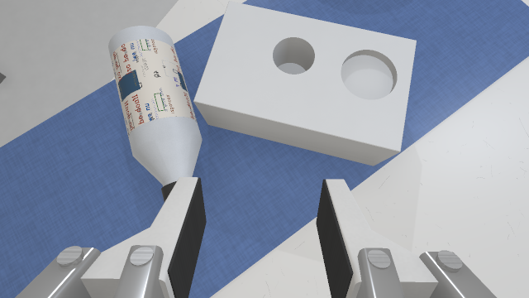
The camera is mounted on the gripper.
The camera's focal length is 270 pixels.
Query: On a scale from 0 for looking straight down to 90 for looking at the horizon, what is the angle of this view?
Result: Approx. 15°
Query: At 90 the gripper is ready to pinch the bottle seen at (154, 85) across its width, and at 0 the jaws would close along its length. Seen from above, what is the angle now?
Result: Approx. 70°
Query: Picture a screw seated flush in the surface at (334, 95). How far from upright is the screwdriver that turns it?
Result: Approx. 0°
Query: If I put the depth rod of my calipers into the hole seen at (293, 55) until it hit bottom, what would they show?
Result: Approx. 41 mm
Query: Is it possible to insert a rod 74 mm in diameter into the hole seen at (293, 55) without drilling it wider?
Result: No
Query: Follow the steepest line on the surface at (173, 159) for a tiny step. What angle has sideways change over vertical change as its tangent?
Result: Approx. 55°
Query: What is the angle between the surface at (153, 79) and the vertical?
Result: Approx. 71°
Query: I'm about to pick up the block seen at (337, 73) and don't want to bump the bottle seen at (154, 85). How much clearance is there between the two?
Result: Approx. 6 mm
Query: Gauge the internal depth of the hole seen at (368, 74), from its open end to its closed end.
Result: Approx. 8 mm
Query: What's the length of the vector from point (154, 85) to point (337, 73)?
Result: Approx. 158 mm
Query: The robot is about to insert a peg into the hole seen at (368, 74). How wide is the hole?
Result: Approx. 48 mm
